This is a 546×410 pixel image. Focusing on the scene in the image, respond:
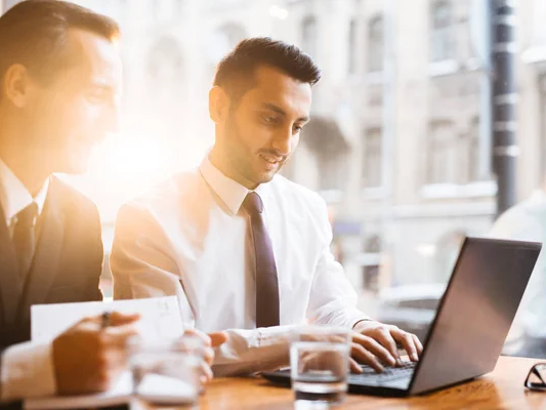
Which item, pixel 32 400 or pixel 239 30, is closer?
pixel 32 400

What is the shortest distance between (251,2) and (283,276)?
25.1ft

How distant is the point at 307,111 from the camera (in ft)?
5.38

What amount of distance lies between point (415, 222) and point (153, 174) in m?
4.68

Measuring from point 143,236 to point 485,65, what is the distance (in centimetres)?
266

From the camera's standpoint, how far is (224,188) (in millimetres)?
1585

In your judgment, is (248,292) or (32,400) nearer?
(32,400)

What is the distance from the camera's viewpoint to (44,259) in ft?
4.10

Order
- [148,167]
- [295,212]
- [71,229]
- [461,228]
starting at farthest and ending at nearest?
[461,228] > [148,167] > [295,212] > [71,229]

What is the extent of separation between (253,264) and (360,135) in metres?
7.62

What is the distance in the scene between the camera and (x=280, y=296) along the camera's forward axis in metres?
1.61

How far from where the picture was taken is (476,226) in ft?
25.9

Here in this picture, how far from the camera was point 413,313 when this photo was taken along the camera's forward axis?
19.9 feet

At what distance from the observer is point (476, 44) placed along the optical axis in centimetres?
332

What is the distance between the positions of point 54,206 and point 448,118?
7.54 metres

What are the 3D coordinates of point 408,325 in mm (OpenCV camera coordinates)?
(1172, 1044, 5822)

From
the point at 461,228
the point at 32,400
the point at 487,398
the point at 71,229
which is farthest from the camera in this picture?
the point at 461,228

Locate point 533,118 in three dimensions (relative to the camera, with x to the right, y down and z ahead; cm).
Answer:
(267, -89, 686)

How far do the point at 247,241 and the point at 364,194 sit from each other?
740 cm

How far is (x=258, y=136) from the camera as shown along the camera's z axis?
161 cm

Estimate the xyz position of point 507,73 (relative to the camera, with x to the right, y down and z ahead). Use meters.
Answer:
(1.28, -0.72, 3.64)

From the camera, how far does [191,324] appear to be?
1.44m

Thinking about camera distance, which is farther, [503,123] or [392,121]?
[392,121]
